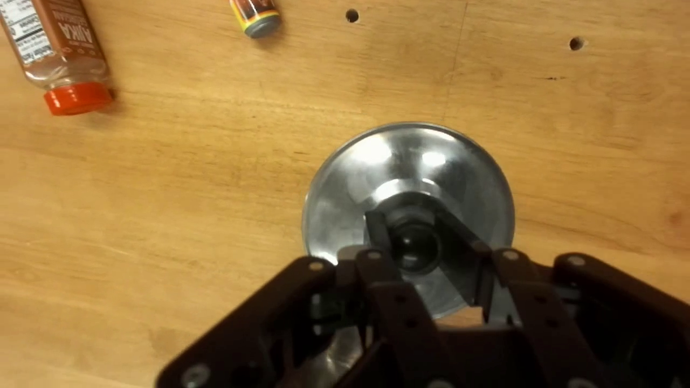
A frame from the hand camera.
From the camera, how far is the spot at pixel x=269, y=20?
28.0 centimetres
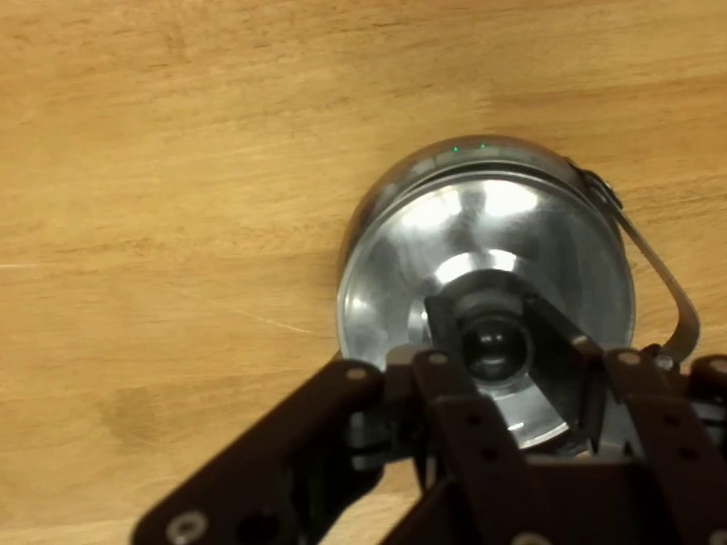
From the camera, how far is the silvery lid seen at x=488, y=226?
16.6 centimetres
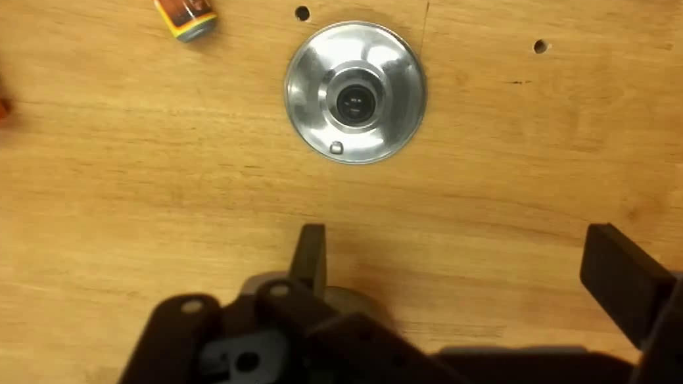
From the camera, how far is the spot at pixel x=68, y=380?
42.8 centimetres
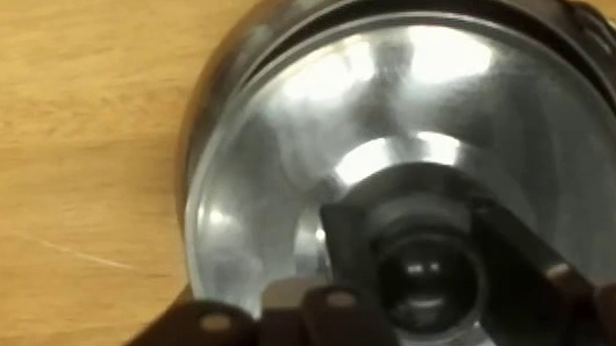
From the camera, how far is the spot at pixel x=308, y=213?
17.8 centimetres
